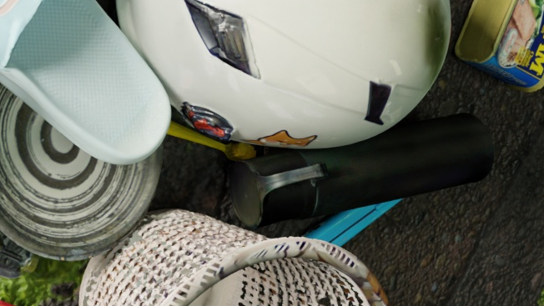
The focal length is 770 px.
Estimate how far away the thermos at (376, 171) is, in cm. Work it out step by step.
Opposite edges: (229, 199), (493, 139)
Physical span across the line of sight ≈ 24.0 cm
Span in pixels = √((493 - 229)² + (199 - 139)²) = 271 px
Depth = focal length · physical span / span in pixels = 770 · 24.0 / 271 = 68.2 cm
